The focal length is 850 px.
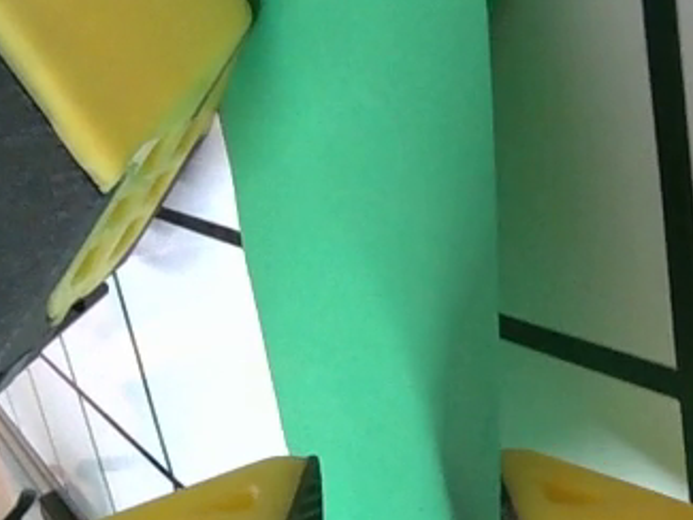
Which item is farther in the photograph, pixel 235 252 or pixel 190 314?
pixel 190 314

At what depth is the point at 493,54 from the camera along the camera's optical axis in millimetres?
98

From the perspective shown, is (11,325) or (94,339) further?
(94,339)

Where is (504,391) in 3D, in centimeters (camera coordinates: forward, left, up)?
(11.9, -2.2, -1.8)

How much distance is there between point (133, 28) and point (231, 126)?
0.035 m

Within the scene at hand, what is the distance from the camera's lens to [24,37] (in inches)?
4.61

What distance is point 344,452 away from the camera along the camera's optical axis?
0.164 m

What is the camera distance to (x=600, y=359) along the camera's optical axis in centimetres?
10.1

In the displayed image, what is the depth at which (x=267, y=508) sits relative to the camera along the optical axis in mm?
79

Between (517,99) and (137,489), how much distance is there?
0.277 m

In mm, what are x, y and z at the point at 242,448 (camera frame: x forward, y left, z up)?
(218, 26, -47)

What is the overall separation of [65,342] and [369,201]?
0.258 meters

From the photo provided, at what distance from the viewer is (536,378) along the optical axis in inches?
4.42

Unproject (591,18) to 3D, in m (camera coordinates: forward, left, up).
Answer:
(0.085, -0.025, 0.025)

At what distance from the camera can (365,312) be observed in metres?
0.140

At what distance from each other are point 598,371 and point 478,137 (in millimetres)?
32

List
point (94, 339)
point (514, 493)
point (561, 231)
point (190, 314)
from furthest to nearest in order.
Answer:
1. point (94, 339)
2. point (190, 314)
3. point (561, 231)
4. point (514, 493)

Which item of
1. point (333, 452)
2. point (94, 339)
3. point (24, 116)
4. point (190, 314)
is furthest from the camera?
point (94, 339)

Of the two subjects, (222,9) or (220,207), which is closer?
(222,9)

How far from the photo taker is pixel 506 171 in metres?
0.103

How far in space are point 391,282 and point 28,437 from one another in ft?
1.521

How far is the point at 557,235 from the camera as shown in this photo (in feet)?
0.328
